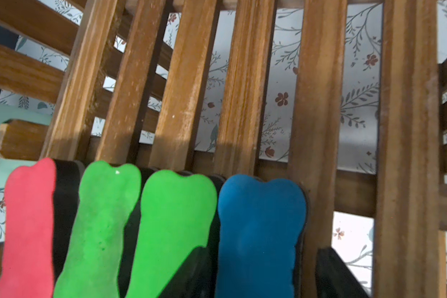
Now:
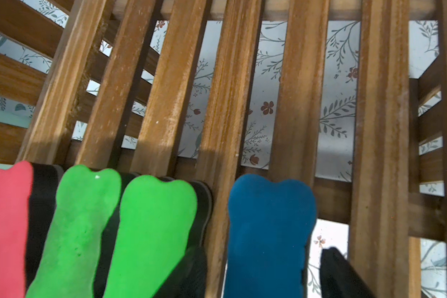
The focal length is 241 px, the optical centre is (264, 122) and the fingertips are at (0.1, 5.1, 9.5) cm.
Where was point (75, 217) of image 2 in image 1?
[98, 212]
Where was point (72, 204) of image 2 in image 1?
[95, 199]
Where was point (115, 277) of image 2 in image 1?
[139, 270]
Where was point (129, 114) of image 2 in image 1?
[145, 109]
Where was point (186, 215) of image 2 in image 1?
[206, 210]
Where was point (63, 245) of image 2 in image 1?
[87, 240]
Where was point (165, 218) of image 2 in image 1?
[185, 213]
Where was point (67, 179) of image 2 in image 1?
[89, 175]
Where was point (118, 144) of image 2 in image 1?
[136, 139]
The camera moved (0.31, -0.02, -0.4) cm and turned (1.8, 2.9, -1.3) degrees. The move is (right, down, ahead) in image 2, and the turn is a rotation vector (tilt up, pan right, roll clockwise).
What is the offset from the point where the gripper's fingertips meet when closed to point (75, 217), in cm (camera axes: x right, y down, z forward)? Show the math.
Same point in image 1: (98, 212)
Lens distortion: small
With the camera's turn undone = (98, 212) rotated by (-1.8, -2.9, 1.3) degrees = (75, 220)
Shift in y = 220 - 217 = 3 px, too small to triangulate
Depth ≈ 11.7 cm
Right of the camera ≈ -9.2 cm
Down from the camera ≈ 4.3 cm
From the fingertips = (right, down, depth) - fingertips = (-9.2, 4.3, 11.7) - (0.1, 5.1, 9.5) = (-9.3, -0.8, 2.2) cm
Between the fingers? no
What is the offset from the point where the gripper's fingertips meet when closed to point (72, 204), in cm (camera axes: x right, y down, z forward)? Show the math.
Same point in image 1: (95, 199)
Lens distortion: small
With the camera's turn undone = (95, 199) rotated by (-1.8, -2.9, 1.3) degrees = (72, 206)
Shift in y = 206 - 204 = 2 px, too small to triangulate
Depth ≈ 11.9 cm
Right of the camera ≈ -9.5 cm
Down from the camera ≈ 3.8 cm
From the fingertips = (right, down, depth) - fingertips = (-9.5, 3.8, 11.9) - (0.1, 5.1, 9.5) = (-9.6, -1.3, 2.4) cm
Between the fingers? no
